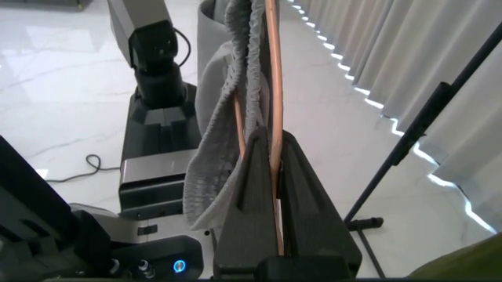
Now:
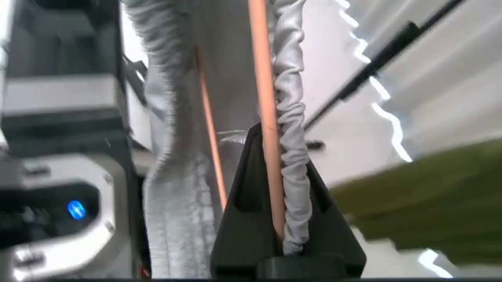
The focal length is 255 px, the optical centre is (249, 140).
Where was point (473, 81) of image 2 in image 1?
out of view
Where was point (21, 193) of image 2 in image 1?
[135, 248]
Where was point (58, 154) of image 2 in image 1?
[162, 216]
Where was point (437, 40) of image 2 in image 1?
[470, 104]
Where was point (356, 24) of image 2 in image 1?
[381, 106]
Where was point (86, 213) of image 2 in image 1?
[187, 269]
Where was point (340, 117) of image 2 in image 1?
[392, 191]
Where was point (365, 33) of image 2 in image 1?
[395, 111]
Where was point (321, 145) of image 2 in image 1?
[378, 220]
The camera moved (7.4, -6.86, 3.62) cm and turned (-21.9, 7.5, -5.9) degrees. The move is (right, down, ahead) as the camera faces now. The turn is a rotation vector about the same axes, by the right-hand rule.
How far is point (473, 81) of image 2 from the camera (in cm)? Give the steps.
Same point in image 1: out of view, so can't triangulate
Depth by eye ≈ 106.5 cm
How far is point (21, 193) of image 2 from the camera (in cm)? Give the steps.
Same point in image 1: (135, 248)
Lens distortion: too large to triangulate
Depth by eye ≈ 31.0 cm
